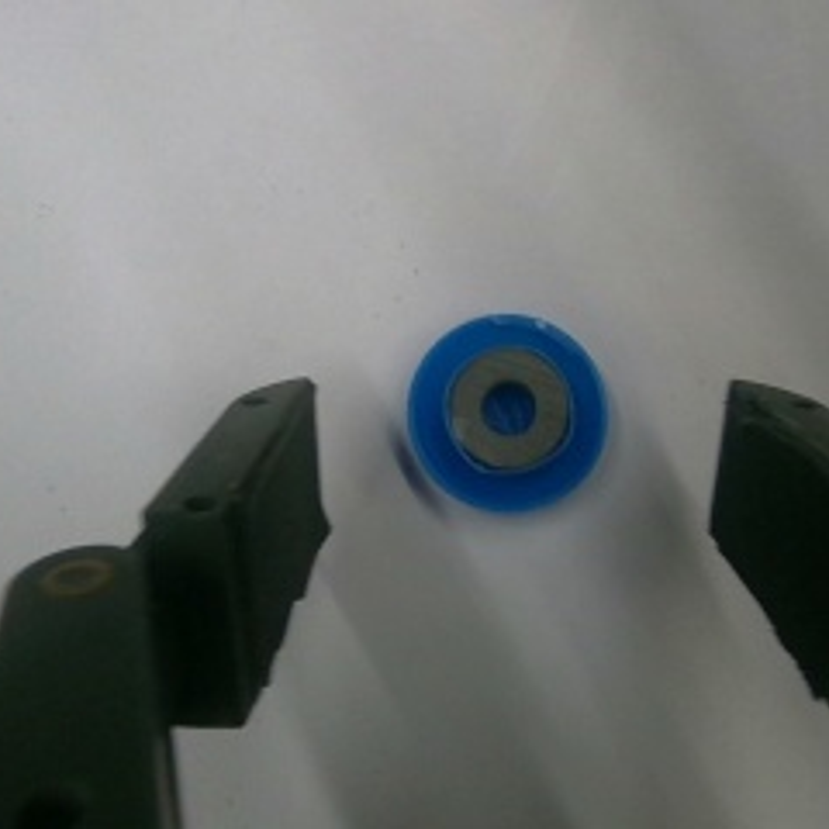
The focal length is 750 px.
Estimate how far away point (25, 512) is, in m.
0.113
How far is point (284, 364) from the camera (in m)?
0.117
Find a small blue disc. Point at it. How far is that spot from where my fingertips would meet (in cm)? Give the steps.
Where the fingertips would meet: pixel (516, 471), depth ≈ 11.2 cm
Small blue disc: pixel (502, 492), depth ≈ 10.8 cm
Forward = object depth - fingertip depth = 10.8 - 11.2 = -0.4 cm
Right of the fingertips ≈ -0.2 cm
Down from the fingertips ≈ 0.3 cm
Straight-line distance = √(forward² + right² + down²) = √((-0.4)² + (-0.2)² + 0.3²) = 0.5 cm
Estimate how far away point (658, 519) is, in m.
0.116
